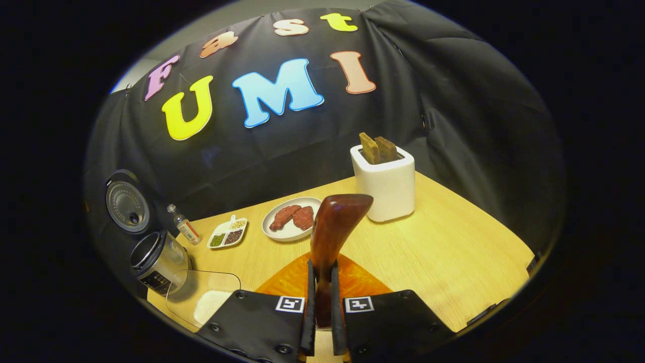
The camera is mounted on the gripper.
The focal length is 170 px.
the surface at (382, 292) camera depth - 2.8 in
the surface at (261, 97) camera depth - 22.4 in
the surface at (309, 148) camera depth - 27.5 in
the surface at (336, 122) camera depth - 26.6 in
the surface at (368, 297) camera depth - 2.4 in
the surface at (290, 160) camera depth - 27.5 in
